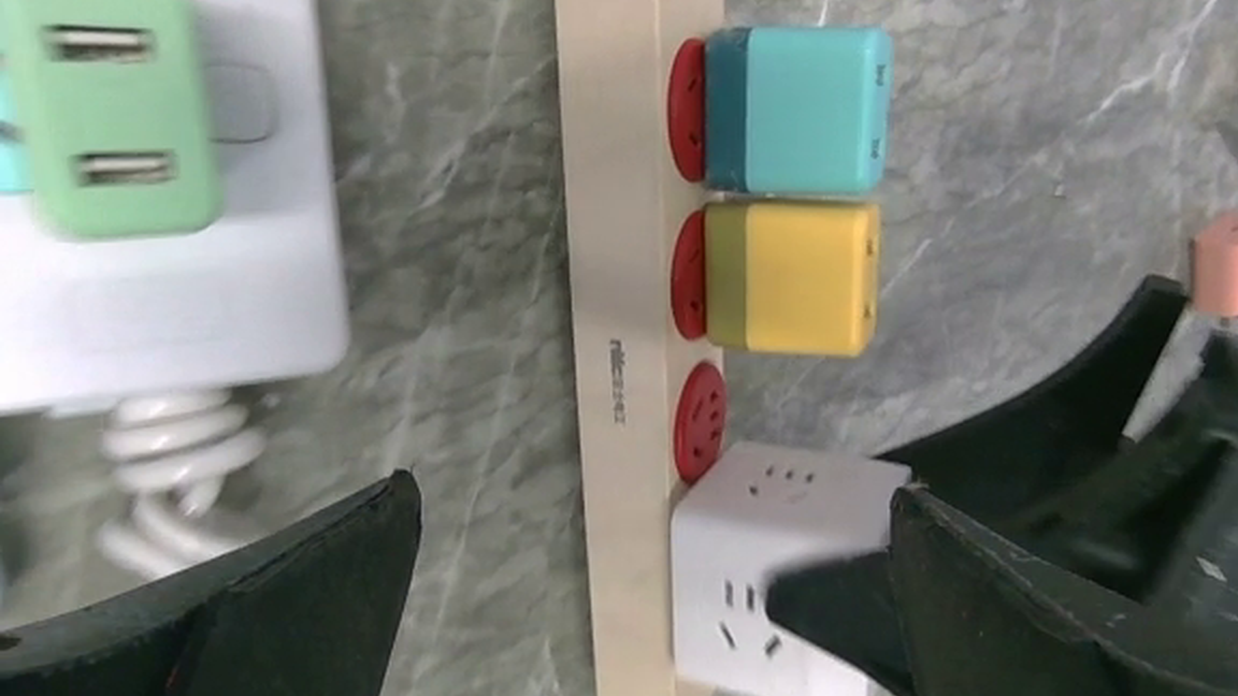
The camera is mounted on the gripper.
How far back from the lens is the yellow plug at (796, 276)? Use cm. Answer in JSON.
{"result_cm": 22.6}
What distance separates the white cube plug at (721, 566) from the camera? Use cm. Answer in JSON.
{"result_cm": 23.5}
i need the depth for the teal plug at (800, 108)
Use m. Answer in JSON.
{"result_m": 0.203}
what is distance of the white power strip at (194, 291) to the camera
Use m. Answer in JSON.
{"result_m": 0.180}
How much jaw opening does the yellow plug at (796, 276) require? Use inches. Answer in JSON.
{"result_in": 1.8}
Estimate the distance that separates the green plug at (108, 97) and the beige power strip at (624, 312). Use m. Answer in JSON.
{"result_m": 0.125}
